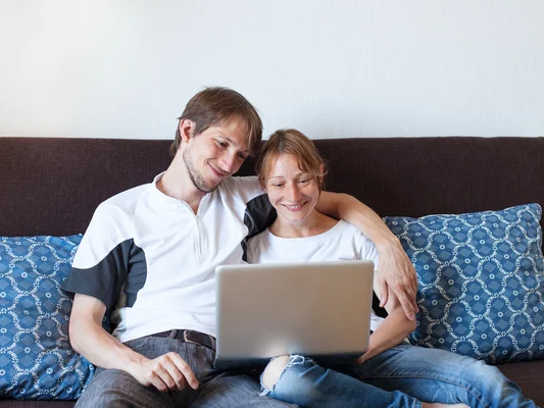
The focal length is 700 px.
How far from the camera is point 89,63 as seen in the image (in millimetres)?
2182

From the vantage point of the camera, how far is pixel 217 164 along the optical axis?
185 centimetres

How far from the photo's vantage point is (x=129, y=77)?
7.26ft

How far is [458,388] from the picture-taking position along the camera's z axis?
162cm

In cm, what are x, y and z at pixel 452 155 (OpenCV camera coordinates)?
(57, -15, 221)

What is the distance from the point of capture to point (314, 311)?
1.50 metres

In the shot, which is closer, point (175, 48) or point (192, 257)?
point (192, 257)

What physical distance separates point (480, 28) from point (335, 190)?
0.81 m

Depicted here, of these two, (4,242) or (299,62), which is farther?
(299,62)

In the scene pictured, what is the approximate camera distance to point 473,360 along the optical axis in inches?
66.4

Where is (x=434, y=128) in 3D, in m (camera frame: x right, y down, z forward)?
(0.56, -0.26, 2.42)

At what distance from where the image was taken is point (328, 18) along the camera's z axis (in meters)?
2.31

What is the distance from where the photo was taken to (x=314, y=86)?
2.32m

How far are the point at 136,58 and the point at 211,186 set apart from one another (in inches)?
23.4

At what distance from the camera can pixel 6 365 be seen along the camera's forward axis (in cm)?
166

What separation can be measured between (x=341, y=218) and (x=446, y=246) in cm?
33

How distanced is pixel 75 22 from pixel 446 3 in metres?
1.23

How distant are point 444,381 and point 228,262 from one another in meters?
0.62

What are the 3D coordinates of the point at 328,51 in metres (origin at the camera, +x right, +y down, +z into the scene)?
(0.19, -0.51, 2.32)

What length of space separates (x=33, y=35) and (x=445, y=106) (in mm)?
1378
